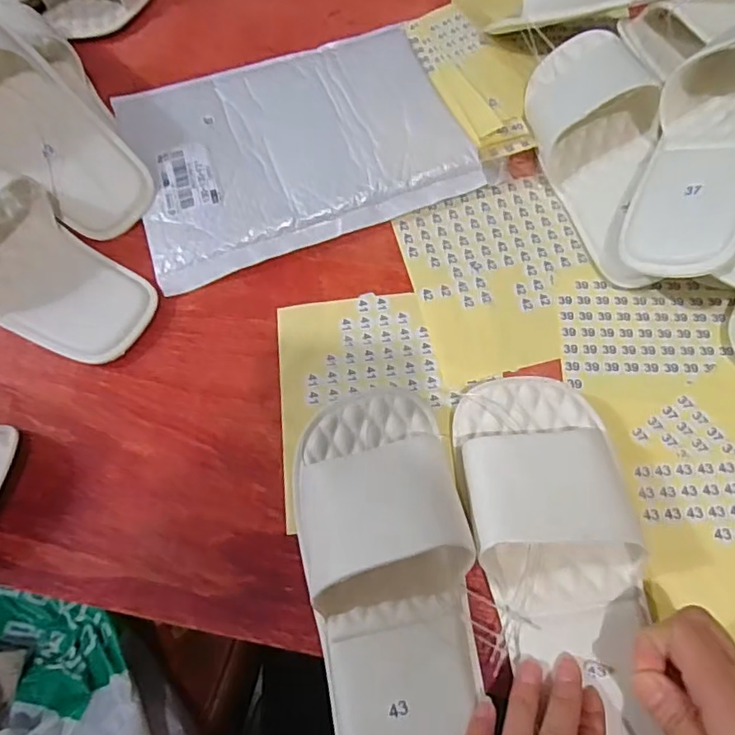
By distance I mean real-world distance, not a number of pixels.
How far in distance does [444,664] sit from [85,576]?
22.7 cm

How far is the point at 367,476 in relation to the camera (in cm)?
34.5

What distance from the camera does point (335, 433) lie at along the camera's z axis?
37.1 centimetres

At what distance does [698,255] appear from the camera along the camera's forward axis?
1.148 ft

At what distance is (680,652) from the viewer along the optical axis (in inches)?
10.10

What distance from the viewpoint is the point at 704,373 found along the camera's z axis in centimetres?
38.4

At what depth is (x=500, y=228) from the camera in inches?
17.93

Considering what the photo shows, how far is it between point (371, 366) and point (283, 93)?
0.910 ft

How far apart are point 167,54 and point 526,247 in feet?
1.321

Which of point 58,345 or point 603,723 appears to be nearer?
point 603,723

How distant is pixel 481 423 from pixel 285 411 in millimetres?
135

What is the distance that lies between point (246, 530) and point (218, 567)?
0.028 meters

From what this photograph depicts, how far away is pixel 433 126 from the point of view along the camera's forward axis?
0.481m

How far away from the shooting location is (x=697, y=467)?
35.5 cm

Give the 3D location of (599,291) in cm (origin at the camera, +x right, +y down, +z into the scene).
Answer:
(17.7, -5.8, 42.1)

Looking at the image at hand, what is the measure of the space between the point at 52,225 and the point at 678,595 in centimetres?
51.5

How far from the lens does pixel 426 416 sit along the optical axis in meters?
0.375

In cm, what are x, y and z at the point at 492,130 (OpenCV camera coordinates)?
(10.7, -20.1, 48.0)

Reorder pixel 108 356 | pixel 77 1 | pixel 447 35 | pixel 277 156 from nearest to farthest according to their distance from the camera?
pixel 108 356
pixel 277 156
pixel 447 35
pixel 77 1

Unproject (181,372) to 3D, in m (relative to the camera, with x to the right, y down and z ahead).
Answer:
(-0.134, 0.004, 0.421)

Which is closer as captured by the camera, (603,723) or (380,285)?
(603,723)

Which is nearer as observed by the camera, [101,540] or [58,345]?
[101,540]

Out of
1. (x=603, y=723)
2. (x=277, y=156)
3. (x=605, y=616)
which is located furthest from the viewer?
(x=277, y=156)
